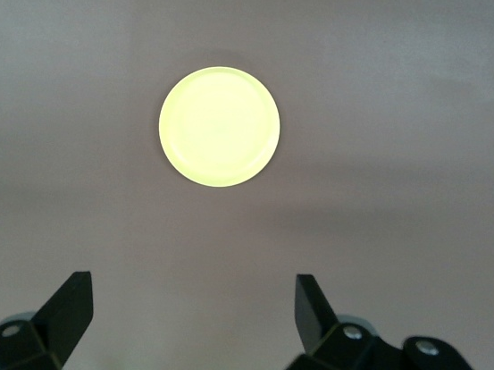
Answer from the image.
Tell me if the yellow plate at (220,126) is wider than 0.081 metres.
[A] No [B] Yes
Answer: B
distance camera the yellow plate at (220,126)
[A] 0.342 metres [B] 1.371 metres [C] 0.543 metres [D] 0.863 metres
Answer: C
